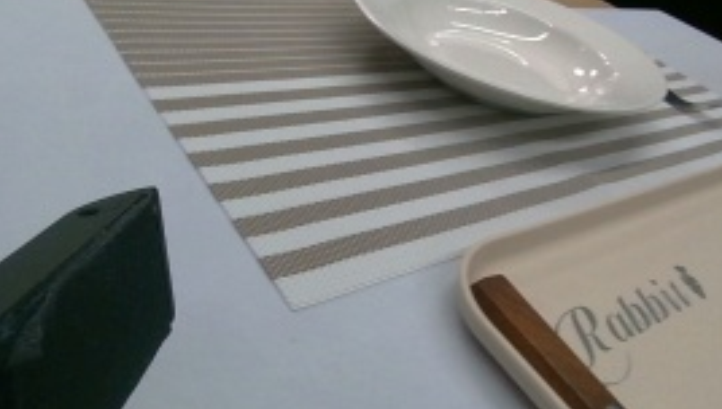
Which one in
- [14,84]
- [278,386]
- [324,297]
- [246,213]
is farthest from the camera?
[14,84]

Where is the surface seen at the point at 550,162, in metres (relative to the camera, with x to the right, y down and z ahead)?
(0.106, -0.023, 0.319)

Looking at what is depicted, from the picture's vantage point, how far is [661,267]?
25.7cm

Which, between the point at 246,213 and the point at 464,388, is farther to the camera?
the point at 246,213

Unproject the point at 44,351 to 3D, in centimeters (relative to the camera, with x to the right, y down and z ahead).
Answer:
(-3.3, 1.5, 6.3)

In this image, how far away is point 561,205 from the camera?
286 mm

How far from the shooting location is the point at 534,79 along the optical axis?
1.349 feet

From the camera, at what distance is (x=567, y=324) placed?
21.5cm

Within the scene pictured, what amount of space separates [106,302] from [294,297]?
5.07 inches

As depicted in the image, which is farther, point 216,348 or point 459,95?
point 459,95

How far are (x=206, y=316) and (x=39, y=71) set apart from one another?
0.548 feet

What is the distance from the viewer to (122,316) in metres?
0.079

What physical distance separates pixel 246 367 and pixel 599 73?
32.7 centimetres

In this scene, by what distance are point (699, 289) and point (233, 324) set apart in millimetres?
201

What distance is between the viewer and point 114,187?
22.8 cm

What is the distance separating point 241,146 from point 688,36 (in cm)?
58.2

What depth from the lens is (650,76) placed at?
0.374 m

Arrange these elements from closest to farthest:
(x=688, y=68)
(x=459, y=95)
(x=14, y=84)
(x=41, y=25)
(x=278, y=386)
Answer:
1. (x=278, y=386)
2. (x=14, y=84)
3. (x=41, y=25)
4. (x=459, y=95)
5. (x=688, y=68)

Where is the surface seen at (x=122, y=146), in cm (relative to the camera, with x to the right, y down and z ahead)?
(-9.8, -2.4, 24.8)

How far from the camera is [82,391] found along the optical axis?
7.0 centimetres

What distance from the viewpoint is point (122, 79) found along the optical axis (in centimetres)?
28.9

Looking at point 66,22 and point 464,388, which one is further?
point 66,22

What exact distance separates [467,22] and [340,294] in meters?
0.300
